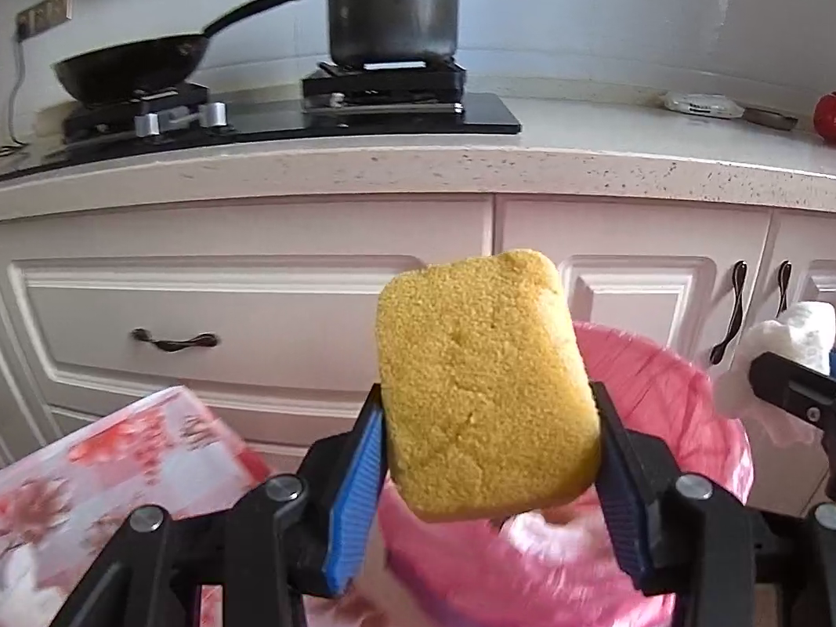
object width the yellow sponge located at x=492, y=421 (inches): 1.8
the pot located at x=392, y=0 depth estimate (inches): 20.7
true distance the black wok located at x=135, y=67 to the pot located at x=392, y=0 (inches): 15.9
